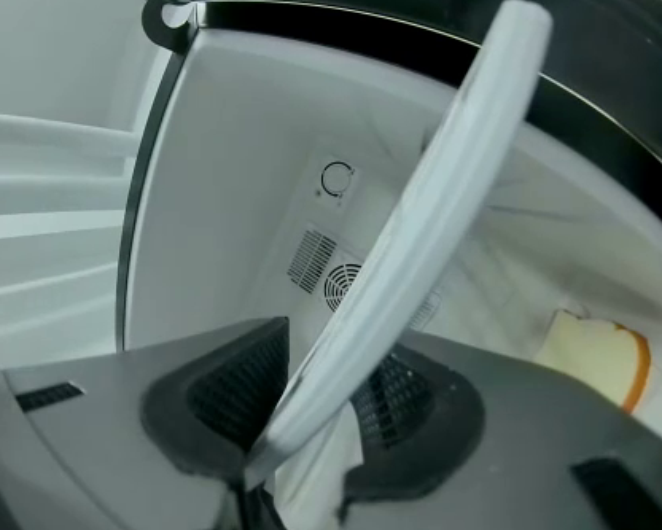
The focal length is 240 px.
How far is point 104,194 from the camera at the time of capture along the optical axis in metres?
0.644

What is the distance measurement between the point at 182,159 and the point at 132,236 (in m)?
0.071

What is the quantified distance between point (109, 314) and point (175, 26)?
0.938 meters

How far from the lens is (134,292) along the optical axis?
16.9 cm

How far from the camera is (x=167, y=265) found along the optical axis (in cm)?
18.2

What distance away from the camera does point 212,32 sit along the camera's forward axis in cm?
8.8

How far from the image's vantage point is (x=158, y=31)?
0.080m

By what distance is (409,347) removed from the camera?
8.4 centimetres

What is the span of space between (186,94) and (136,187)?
76mm

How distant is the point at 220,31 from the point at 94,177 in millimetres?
968

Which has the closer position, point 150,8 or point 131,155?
point 150,8

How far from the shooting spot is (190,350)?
0.072 meters

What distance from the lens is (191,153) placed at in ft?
0.466

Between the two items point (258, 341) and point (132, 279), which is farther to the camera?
point (132, 279)

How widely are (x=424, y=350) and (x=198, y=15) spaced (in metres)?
0.211

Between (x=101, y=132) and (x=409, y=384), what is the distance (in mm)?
986

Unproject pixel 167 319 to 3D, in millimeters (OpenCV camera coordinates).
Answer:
(-158, 61, 214)

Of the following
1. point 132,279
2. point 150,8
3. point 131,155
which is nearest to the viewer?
point 150,8

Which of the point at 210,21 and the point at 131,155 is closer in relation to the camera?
the point at 210,21

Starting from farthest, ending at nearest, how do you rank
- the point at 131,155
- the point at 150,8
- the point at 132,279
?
the point at 131,155, the point at 132,279, the point at 150,8

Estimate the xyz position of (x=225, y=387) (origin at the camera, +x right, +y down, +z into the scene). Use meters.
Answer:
(-0.034, 0.042, 0.075)

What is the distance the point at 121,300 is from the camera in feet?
0.572

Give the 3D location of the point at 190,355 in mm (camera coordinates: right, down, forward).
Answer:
(-43, 30, 70)
